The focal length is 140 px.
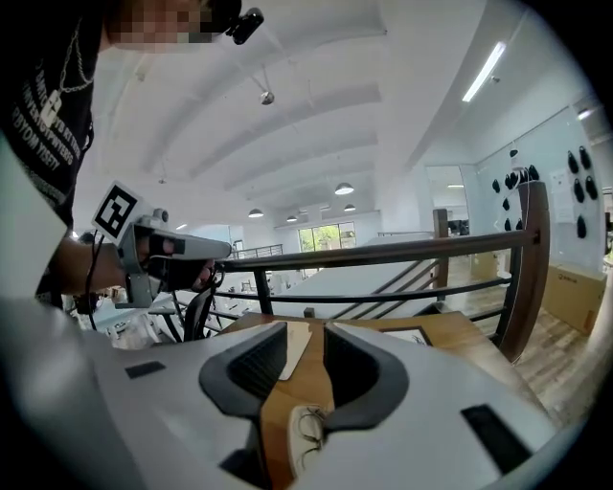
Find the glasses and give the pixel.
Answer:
(309, 434)

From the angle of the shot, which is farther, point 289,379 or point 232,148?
point 232,148

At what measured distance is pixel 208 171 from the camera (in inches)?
140.64

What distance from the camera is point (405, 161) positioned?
1.91 meters

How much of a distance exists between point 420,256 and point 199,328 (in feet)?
4.14

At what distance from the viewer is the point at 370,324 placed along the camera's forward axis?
476 millimetres

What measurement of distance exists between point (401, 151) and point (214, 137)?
12.459 ft

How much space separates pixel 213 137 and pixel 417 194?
4455 millimetres

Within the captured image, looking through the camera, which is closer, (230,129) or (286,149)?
(230,129)

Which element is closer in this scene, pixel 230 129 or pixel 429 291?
pixel 429 291

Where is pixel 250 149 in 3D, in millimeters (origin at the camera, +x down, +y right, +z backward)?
(-2545, -1426, -3133)

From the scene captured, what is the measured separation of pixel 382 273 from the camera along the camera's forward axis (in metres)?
1.85

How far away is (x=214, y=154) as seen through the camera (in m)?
2.97

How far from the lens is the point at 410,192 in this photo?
2.53 m

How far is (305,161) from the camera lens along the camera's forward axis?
12.851ft

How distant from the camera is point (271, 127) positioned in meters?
2.54

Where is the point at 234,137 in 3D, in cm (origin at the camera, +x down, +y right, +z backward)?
(-254.4, -163.5, -259.7)

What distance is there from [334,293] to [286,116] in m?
3.43
